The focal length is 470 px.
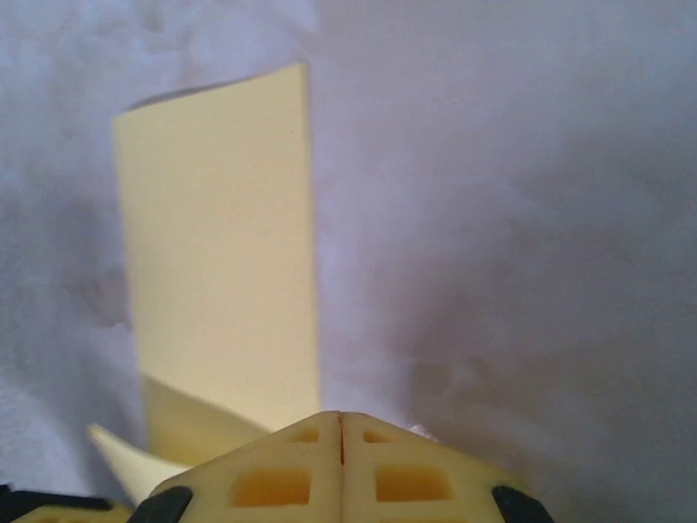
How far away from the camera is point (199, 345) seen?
0.152 meters

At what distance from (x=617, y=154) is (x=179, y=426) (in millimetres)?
160

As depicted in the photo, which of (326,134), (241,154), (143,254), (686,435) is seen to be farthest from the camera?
(143,254)

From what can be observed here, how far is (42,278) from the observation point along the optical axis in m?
0.258

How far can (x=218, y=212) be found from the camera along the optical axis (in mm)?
136

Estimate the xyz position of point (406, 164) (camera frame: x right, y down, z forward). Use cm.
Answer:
(1.1, -1.9, 9.2)

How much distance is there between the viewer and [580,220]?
7.2cm

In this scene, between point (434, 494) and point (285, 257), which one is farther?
point (285, 257)

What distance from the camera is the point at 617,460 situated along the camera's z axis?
0.073 metres

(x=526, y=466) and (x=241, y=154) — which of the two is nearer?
(x=526, y=466)

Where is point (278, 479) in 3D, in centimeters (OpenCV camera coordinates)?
(-1.1, 3.3, 7.1)

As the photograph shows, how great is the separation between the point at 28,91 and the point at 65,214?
7.5 cm

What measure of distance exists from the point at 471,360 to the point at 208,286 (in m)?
0.087

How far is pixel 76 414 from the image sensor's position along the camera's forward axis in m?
0.246

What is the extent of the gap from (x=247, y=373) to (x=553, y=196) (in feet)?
0.317

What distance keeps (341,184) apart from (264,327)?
47mm

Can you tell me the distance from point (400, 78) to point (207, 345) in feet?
0.331

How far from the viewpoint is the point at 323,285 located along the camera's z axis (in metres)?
0.111

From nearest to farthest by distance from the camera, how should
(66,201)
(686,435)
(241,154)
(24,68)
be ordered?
(686,435) → (241,154) → (66,201) → (24,68)

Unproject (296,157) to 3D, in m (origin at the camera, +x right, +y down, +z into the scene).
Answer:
(-0.012, -0.025, 0.112)

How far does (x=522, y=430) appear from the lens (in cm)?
8.2

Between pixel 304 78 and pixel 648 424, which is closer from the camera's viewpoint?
pixel 648 424

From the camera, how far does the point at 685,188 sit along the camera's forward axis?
0.207ft
